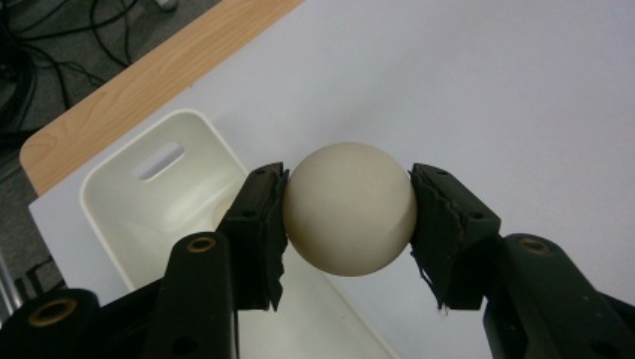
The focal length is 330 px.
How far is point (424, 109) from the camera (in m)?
0.310
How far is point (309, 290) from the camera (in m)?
0.266
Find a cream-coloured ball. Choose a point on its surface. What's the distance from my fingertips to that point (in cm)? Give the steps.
Where the fingertips would meet: pixel (345, 201), depth ~ 11.4 cm
Cream-coloured ball: pixel (349, 204), depth ~ 8.7 cm
Forward = object depth - fingertip depth = 8.7 - 11.4 = -2.7 cm
Right of the fingertips ~ -0.1 cm
Down from the fingertips ~ -0.1 cm
Distance = sqrt(forward**2 + right**2 + down**2) = sqrt((-2.7)**2 + (-0.1)**2 + (-0.1)**2) = 2.7 cm
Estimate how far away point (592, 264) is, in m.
0.252
